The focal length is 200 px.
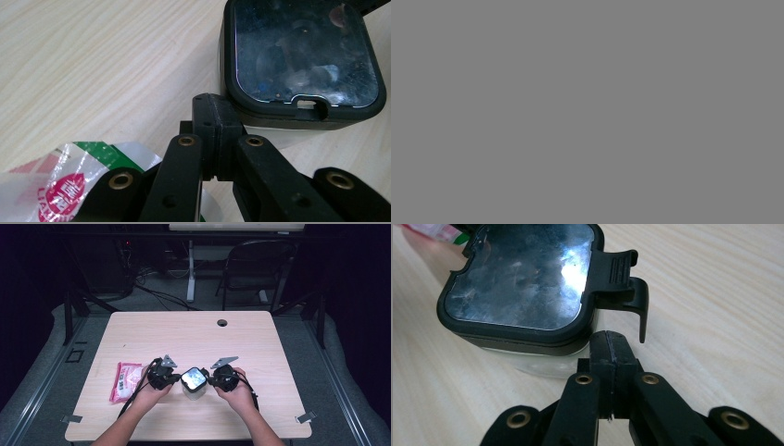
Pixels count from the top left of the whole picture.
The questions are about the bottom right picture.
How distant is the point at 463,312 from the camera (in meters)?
0.09

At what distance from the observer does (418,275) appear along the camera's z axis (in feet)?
0.72

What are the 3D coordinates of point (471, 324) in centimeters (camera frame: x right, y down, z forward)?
(-5.4, -0.5, 9.2)

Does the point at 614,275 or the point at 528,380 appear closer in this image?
the point at 614,275

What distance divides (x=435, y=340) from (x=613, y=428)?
17.8 cm

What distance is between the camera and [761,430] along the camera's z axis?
0.169 feet

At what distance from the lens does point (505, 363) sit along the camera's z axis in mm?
172

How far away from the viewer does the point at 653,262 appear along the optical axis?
0.662 ft

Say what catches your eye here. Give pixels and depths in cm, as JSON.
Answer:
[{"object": "lid", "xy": [521, 279], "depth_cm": 8.0}]

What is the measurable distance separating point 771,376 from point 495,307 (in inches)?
7.77

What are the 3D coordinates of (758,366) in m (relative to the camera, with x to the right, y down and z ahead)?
(0.133, 0.025, 0.155)

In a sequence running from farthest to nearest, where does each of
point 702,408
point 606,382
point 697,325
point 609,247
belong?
point 609,247 > point 697,325 > point 702,408 > point 606,382

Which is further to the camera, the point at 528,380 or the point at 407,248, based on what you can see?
the point at 407,248

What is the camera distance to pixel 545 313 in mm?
93

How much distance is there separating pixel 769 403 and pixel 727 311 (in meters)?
0.08

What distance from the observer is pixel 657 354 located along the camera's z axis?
16.5cm

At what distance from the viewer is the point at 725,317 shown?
173 millimetres

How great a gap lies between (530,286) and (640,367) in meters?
0.06
